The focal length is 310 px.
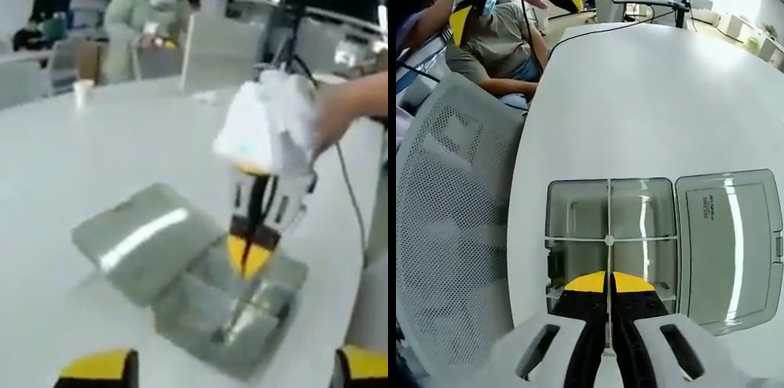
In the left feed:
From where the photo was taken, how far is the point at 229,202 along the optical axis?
564mm

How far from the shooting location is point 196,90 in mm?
1396

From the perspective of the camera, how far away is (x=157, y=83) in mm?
1544

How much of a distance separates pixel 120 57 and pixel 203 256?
1603 millimetres

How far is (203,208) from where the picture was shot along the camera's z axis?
539 mm

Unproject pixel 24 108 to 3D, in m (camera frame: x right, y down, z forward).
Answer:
(-0.650, -0.332, 1.017)

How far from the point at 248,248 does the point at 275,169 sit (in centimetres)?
11.6

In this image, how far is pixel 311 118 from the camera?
0.194 m

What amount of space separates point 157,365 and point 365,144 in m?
1.166

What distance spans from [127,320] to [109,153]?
18.36 inches

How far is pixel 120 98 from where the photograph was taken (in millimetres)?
1189

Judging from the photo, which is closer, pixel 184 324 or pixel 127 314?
pixel 184 324

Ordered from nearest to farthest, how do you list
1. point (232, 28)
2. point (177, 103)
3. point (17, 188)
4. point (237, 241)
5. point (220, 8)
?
point (237, 241) < point (17, 188) < point (177, 103) < point (232, 28) < point (220, 8)

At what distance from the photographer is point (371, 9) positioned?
13.684ft

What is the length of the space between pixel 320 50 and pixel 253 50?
429.1cm

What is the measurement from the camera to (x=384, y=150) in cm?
111.2

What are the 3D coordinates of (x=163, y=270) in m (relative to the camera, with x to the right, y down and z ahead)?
(-0.035, 0.085, 0.339)

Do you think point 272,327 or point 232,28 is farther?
point 232,28

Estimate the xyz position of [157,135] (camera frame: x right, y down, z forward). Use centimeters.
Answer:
(-10.1, -15.9, 83.4)

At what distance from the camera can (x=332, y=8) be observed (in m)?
4.598

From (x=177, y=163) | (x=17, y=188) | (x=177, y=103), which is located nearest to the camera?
(x=17, y=188)

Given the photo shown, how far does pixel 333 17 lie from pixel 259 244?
6.080 m

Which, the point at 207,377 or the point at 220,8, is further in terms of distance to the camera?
the point at 220,8
